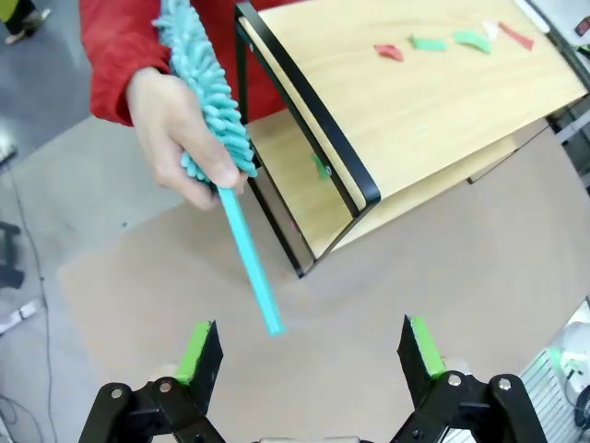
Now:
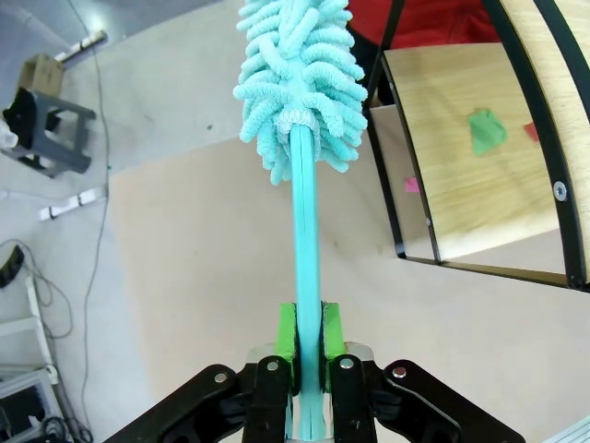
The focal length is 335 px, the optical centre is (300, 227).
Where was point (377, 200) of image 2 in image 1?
[272, 240]
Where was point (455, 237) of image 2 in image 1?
[323, 240]
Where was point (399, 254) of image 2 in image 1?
[300, 275]
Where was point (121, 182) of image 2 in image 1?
[67, 272]
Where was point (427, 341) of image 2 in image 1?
[347, 338]
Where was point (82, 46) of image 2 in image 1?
out of view
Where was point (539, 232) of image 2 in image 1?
[390, 218]
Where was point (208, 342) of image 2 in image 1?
hidden
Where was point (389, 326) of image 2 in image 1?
[310, 335]
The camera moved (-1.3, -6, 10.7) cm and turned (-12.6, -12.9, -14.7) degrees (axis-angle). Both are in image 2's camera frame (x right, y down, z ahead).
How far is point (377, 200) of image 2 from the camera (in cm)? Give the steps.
Match in image 1: (272, 240)
Lens distortion: small
Corrected for the turn = (272, 240) rotated by (12.6, 12.9, 14.7) degrees = (355, 168)
Shift in y = 168 - 200 = -32 px
Pixels from centre = 168 - 227 = -59 px
Depth = (focal length * move down - pixels from centre * move ahead) / shift = (335 * (-6) - (-59) * 10.7) / (-32) = (-2010 - (-631.3)) / (-32) = -1378.7 / (-32) = 43.1 cm
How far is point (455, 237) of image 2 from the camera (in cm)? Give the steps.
Match in image 1: (323, 240)
Lens distortion: too large to triangulate
Estimated depth ~ 26.5 cm
